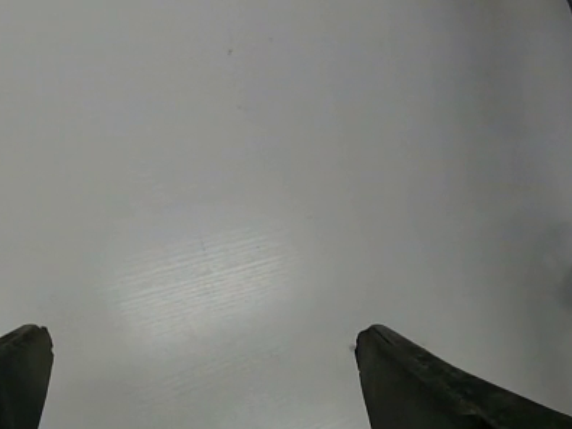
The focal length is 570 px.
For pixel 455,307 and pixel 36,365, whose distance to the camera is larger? pixel 455,307
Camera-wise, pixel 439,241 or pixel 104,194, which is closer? pixel 104,194
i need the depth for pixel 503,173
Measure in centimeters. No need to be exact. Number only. 58
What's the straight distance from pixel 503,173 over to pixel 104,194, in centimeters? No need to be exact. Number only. 39
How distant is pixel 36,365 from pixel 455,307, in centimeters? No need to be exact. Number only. 44
